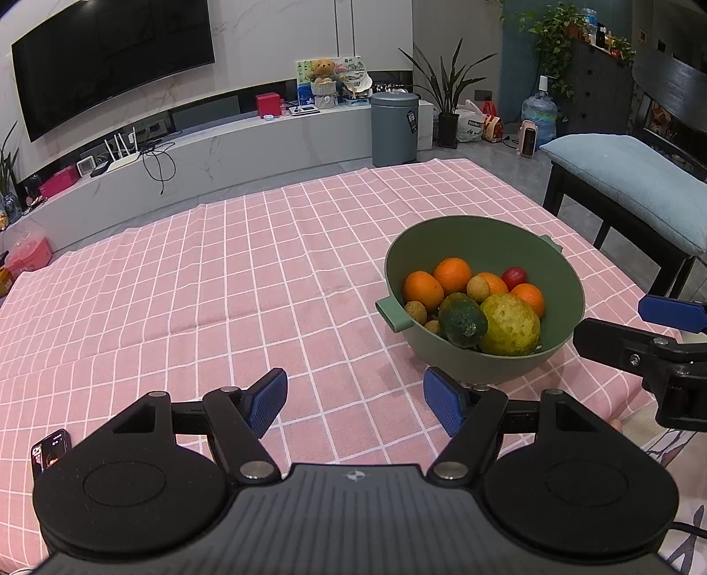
Query: Judge whether the surface at (621, 215) lies more than 120 cm away from the camera.
Result: No.
Query: closer one? the surface at (457, 66) / the surface at (120, 288)
Result: surface at (120, 288)
Query: Need depth of the surface at (436, 477) from the camera. (Unit: centimetres) Roughly is fine.
Result: 6
Query: Are the camera and the surface at (167, 50) separated by more than 50 cm?
Result: Yes.
Query: Depth to the surface at (365, 104), please. (Unit: centimetres) Roughly is fine.
Result: 161
Query: Compute the norm of the vector from the surface at (120, 288) to the surface at (365, 104). (Unit: centimetres) Roughly is fine.
Result: 164
Query: How far from the camera would you say the surface at (160, 355) is? (Unit: centimetres) Roughly is fine.
Result: 32
